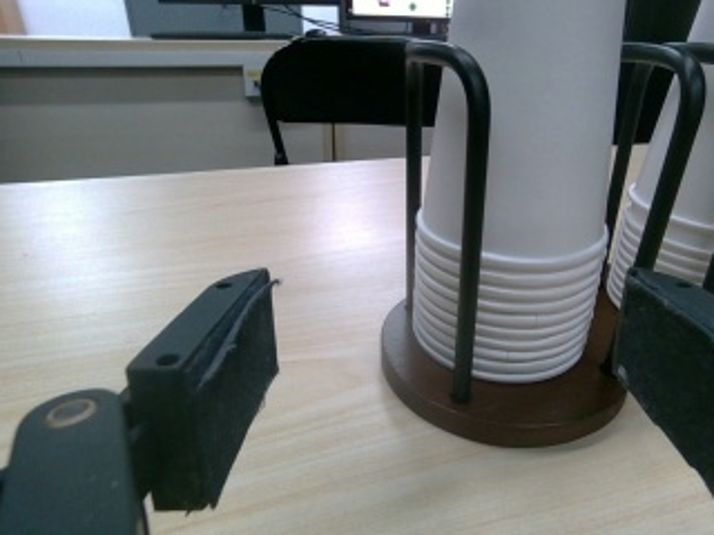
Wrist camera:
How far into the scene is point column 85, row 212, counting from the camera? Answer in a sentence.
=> The z-distance from the camera to point column 85, row 212 is 39.4 cm.
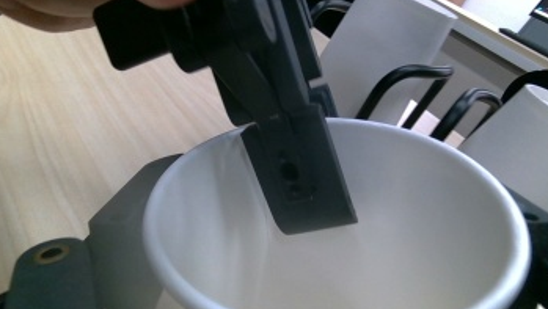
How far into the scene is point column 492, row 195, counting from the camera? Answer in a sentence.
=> The z-distance from the camera to point column 492, row 195 is 6.9 cm.
